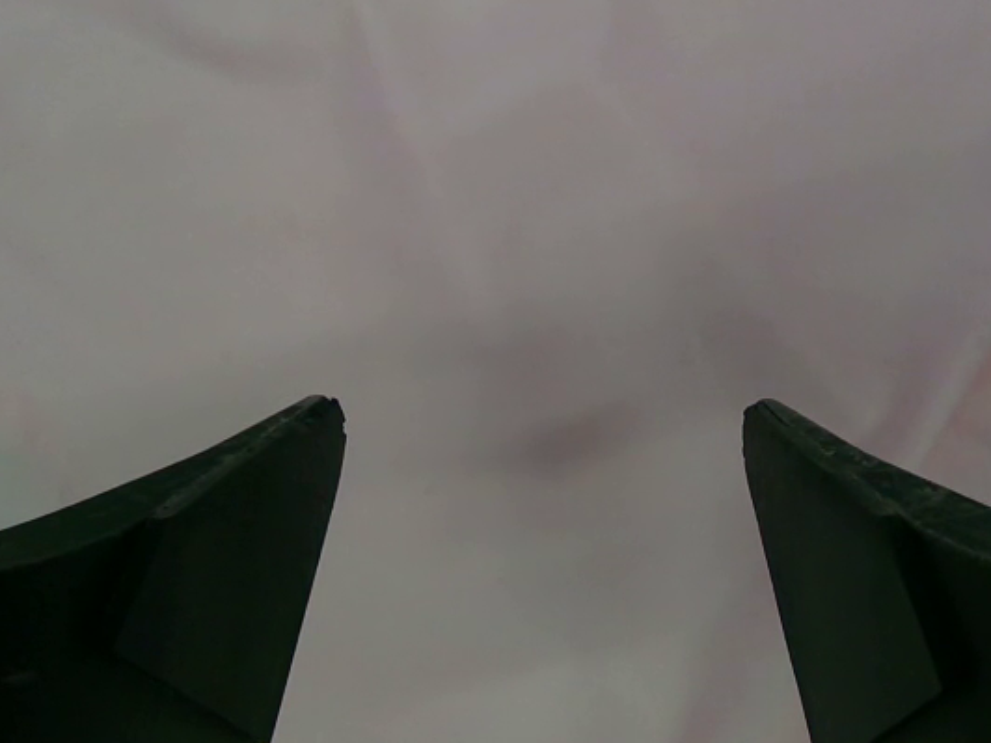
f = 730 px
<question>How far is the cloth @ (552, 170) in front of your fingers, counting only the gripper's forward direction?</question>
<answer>0.097 m</answer>
